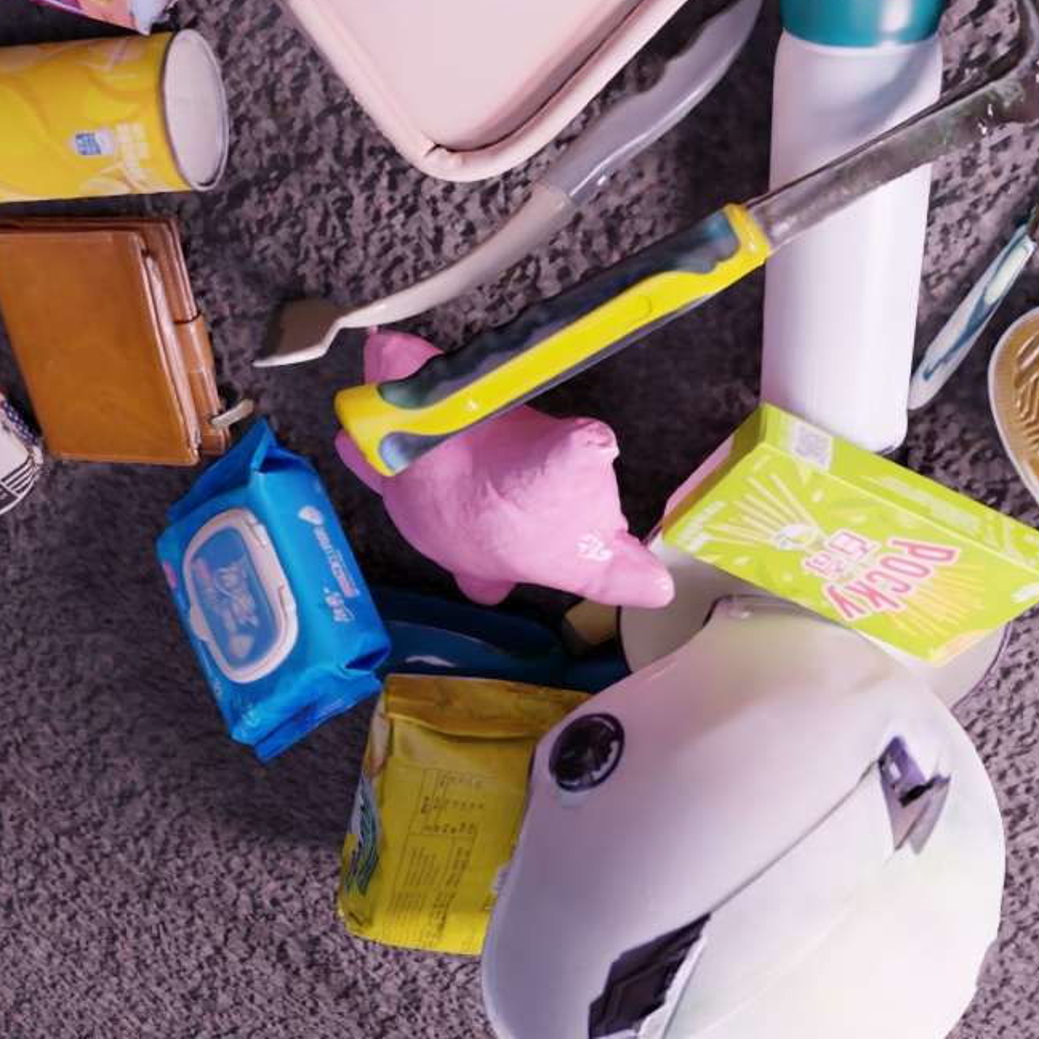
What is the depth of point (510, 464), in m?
0.65
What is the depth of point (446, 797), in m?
0.77
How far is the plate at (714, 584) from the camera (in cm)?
73.4
